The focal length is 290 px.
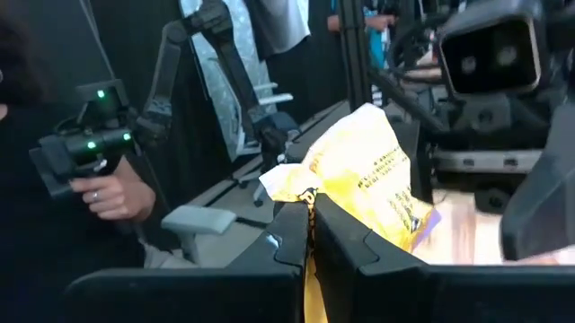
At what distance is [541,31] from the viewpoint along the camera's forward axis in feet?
0.48

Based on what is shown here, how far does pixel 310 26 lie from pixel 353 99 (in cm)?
298.8

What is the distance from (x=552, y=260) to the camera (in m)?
0.35

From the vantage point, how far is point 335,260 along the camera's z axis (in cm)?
7.3

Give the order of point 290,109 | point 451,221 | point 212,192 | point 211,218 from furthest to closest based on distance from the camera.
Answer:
1. point 290,109
2. point 212,192
3. point 211,218
4. point 451,221

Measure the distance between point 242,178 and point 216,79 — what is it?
94.1cm

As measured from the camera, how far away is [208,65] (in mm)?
2329

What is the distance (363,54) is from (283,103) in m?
2.65

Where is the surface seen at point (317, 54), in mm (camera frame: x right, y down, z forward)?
(364, -1208, 3344)

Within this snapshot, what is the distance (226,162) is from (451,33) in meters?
2.71

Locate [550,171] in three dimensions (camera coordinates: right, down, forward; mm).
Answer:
(97, 5, 106)

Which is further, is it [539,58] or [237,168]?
[237,168]

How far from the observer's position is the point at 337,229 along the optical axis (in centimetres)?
7.6

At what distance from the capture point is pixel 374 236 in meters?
0.07

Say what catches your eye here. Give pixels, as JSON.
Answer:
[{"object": "packet", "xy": [359, 170]}]

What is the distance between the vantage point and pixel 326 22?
3333mm

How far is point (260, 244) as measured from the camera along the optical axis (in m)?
0.07

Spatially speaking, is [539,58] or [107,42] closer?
[539,58]
